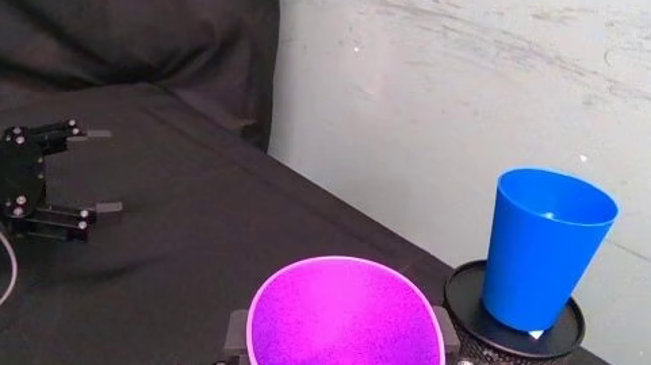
Q1. wondering how long the blue cup located at (563, 241) is
Answer in a sentence.
A1. Physically, the blue cup located at (563, 241) is about 9.5 cm in length.

Q2. The blue cup located at (563, 241) is how far from the camera? Answer in a sentence.
A2. The z-distance from the camera to the blue cup located at (563, 241) is 27.1 cm.

Q3. So how far away from us is the purple cup located at (344, 335) in this picture? Answer in a sentence.
A3. The camera's distance to the purple cup located at (344, 335) comes out to 16.8 cm.

